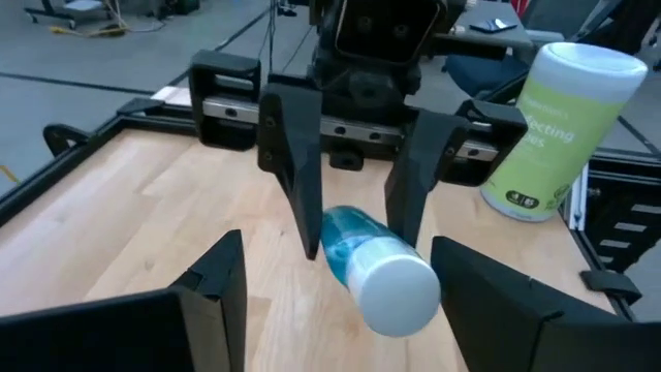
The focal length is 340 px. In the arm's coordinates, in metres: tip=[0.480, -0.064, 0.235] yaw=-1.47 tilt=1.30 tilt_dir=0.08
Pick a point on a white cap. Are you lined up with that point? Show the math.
White cap: pixel (394, 280)
Where the gripper would land if lowered straight down: (364, 247)
Offset right in the picture ≈ 0.005 m
Offset up in the picture ≈ -0.021 m
Picture right, in the arm's axes = (cos(yaw), sin(yaw)) = (cos(-1.47), sin(-1.47)) = (0.101, -0.995)
Picture up, in the arm's axes = (-sin(yaw), cos(yaw)) = (0.995, 0.101)
Move = offset right × picture right + offset up × picture up = 0.005 × (0.101, -0.995) + (-0.021) × (0.995, 0.101) = (-0.020, -0.007) m
Goal = tip + move = (0.480, -0.064) + (-0.020, -0.007) = (0.460, -0.071) m
Distance to move = √((-0.020)² + (-0.007)²) = 0.021 m
Lined up (within 0.02 m)? 0.021 ≥ 0.02, so no
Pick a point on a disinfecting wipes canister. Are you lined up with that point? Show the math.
Disinfecting wipes canister: pixel (586, 78)
Where the gripper would land if lowered straight down: (364, 247)
Offset right in the picture ≈ 0.259 m
Offset up in the picture ≈ 0.278 m
Picture right, in the arm's axes = (cos(yaw), sin(yaw)) = (cos(-1.47), sin(-1.47)) = (0.101, -0.995)
Picture up, in the arm's axes = (-sin(yaw), cos(yaw)) = (0.995, 0.101)
Move = offset right × picture right + offset up × picture up = 0.259 × (0.101, -0.995) + 0.278 × (0.995, 0.101) = (0.303, -0.230) m
Goal = tip + move = (0.480, -0.064) + (0.303, -0.230) = (0.783, -0.294) m
Distance to move = √(0.303² + (-0.230)²) = 0.380 m
Lined up (within 0.02 m)? 0.380 ≥ 0.02, so no
